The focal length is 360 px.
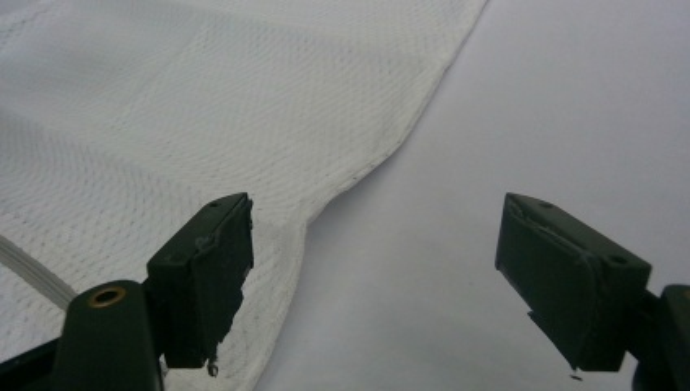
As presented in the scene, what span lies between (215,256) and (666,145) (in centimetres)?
23.5

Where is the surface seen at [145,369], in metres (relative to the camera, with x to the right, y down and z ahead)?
(-0.028, 0.024, 0.049)

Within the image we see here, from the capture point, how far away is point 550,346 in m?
0.145

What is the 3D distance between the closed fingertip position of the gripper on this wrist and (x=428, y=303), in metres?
0.069

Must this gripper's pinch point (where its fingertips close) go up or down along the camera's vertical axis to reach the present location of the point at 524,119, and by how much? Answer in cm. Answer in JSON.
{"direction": "up", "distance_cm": 5.1}

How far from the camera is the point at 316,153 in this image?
208 mm

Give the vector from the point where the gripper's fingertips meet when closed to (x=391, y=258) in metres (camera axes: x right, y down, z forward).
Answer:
(0.014, 0.024, 0.058)

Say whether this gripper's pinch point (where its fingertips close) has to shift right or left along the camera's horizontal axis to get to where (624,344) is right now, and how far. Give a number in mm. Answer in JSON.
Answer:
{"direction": "right", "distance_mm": 45}

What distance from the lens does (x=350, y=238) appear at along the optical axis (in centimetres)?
17.7

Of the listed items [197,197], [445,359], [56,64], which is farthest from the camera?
[56,64]

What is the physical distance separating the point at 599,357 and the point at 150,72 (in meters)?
0.302

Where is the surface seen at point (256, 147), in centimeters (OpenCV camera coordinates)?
(-5.4, -2.9, 21.5)

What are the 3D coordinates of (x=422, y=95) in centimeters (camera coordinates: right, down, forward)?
(5.0, -6.3, 22.5)

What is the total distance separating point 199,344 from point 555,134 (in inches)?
8.22

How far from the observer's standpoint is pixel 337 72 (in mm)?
244

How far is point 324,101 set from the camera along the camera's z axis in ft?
0.758

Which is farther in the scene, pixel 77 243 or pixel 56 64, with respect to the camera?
pixel 56 64

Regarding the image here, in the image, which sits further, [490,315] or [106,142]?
[106,142]

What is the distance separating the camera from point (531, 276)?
83 millimetres

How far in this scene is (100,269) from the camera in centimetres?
17.9

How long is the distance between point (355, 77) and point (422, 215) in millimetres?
113

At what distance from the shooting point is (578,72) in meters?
0.224

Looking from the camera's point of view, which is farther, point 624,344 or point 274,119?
point 274,119

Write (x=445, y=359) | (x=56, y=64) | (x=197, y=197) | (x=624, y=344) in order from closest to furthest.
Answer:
(x=624, y=344) < (x=445, y=359) < (x=197, y=197) < (x=56, y=64)

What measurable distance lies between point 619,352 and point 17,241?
0.262 m

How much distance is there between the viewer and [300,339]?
154 mm

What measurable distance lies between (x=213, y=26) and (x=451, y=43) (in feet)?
0.620
